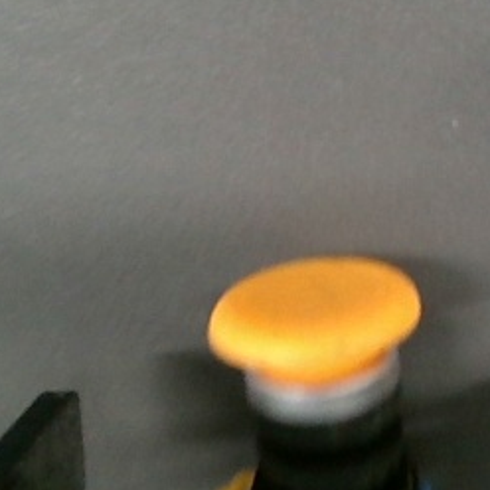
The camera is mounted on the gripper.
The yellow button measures 40 mm across.
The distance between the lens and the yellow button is 144 mm.
